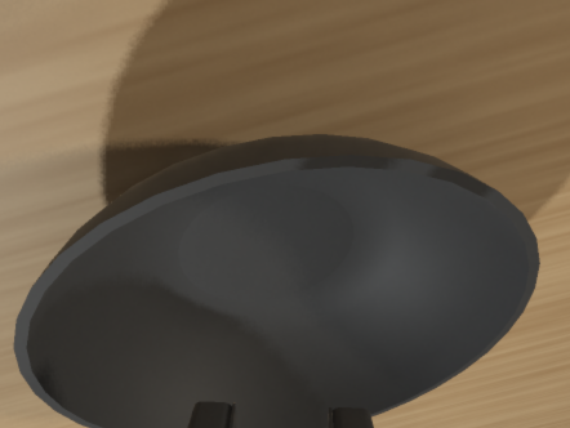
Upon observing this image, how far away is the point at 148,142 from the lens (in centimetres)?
14.6

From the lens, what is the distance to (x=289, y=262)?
0.622ft

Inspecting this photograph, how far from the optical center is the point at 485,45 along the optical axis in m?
0.145

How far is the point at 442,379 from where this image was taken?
0.192 meters

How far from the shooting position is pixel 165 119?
0.466ft

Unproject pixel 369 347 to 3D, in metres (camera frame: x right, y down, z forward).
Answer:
(0.034, 0.054, 0.209)

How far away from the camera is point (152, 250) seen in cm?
17.1

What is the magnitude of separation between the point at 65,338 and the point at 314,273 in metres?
0.090

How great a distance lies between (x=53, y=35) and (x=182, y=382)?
0.433ft

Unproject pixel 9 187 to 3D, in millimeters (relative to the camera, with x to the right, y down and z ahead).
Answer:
(-78, -7, 148)

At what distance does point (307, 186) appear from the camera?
0.164m

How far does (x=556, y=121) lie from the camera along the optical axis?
0.169 metres

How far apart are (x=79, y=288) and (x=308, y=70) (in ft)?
0.291
